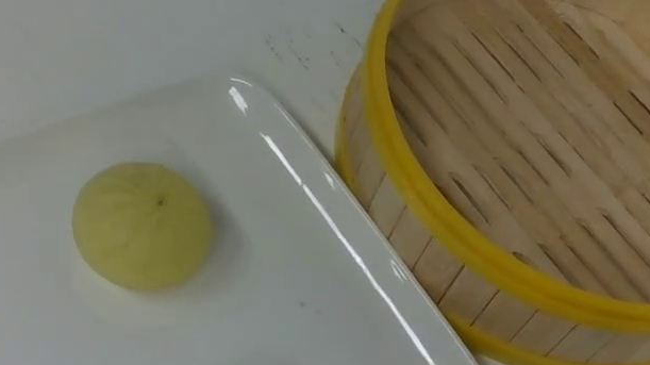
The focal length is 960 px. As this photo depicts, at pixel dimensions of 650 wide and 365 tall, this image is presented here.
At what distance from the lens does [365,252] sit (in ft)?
1.429

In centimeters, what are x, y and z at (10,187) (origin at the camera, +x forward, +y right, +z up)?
(42.4, -13.6, -0.3)

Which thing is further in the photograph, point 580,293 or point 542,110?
point 542,110

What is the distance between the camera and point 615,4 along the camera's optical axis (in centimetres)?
52.7

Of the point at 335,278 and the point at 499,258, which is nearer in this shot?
the point at 499,258

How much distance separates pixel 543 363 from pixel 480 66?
158 mm

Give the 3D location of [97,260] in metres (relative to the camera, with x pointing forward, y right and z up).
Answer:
(0.392, -0.091, -0.031)

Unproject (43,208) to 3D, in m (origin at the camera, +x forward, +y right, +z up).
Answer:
(0.422, -0.121, -0.011)

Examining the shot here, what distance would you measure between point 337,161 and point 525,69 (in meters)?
0.113

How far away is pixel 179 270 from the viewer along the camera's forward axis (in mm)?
399

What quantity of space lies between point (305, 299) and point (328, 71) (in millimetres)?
139

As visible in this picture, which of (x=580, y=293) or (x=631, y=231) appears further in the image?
(x=631, y=231)

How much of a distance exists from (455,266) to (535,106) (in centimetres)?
12.3

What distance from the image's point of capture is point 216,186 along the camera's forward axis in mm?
446

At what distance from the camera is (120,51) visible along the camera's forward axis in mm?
485

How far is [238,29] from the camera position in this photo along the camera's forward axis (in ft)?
1.677

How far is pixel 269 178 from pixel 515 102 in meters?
0.132

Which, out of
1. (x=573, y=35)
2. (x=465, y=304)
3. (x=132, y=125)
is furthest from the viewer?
(x=573, y=35)

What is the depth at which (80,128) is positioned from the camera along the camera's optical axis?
17.57 inches

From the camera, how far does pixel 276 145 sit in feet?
1.509

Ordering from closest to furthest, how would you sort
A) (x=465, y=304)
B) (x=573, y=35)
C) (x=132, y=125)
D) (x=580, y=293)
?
(x=580, y=293) → (x=465, y=304) → (x=132, y=125) → (x=573, y=35)

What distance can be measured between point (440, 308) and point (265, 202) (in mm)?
94

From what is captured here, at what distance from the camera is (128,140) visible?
0.448 meters
